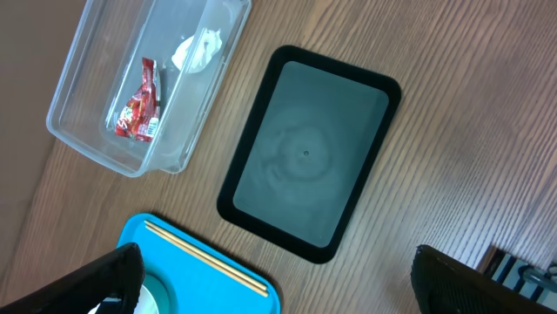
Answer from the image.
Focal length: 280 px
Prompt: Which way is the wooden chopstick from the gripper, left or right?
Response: Left.

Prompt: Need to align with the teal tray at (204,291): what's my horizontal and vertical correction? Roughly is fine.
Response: Left: 0.12 m and down: 0.33 m.

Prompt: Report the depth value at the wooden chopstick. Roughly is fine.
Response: 0.46 m.

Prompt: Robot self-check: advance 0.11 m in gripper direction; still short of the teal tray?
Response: Yes.

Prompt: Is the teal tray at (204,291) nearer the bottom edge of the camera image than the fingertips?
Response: Yes.

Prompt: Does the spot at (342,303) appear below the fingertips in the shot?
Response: Yes.

